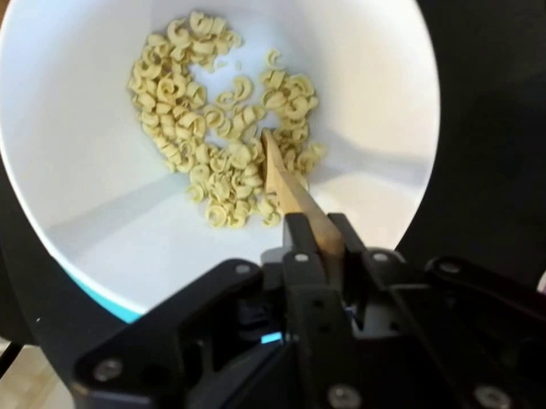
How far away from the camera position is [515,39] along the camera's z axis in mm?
406

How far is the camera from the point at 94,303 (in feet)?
1.65

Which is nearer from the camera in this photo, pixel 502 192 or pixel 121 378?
pixel 121 378

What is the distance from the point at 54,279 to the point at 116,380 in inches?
18.69

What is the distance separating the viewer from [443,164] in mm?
452

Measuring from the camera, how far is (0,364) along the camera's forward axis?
3.004ft

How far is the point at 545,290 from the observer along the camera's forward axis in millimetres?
497

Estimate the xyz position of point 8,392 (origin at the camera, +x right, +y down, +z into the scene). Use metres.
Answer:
(-0.779, 0.556, 1.181)

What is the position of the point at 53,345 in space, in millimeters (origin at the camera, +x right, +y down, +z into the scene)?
(-287, 185, 527)

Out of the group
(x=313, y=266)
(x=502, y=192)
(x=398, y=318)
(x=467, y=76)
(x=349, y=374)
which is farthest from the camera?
(x=502, y=192)

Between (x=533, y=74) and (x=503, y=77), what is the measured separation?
28mm

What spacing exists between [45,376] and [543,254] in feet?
4.29

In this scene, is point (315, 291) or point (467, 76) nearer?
point (315, 291)

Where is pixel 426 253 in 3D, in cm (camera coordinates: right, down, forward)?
(17.5, 5.6, 49.2)

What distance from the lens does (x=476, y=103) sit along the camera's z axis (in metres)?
0.43

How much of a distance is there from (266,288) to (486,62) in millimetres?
392

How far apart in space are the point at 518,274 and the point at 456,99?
227 mm

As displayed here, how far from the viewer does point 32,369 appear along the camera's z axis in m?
1.24

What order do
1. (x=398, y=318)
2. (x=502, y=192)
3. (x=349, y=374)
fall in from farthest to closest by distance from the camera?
(x=502, y=192) > (x=398, y=318) > (x=349, y=374)

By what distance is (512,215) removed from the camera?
47.7 cm

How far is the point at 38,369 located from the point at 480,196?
132.7 cm

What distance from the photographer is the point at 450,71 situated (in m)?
0.41
